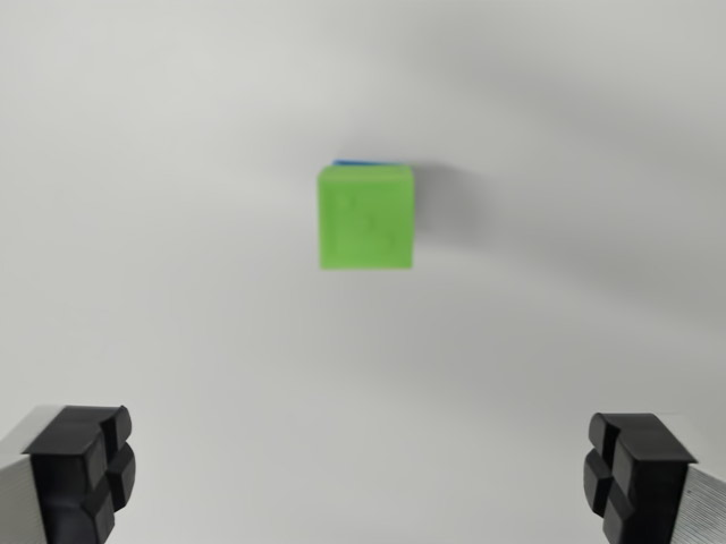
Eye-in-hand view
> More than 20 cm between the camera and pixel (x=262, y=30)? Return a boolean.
true
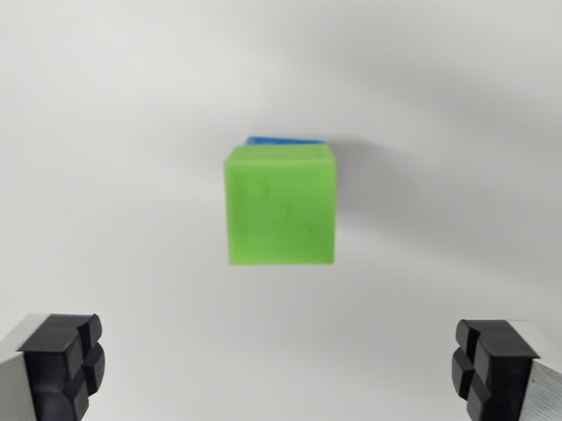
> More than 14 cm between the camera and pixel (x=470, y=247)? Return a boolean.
true
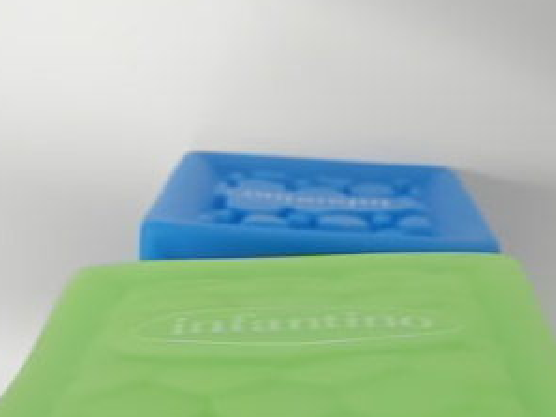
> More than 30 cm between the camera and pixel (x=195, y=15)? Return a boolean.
false
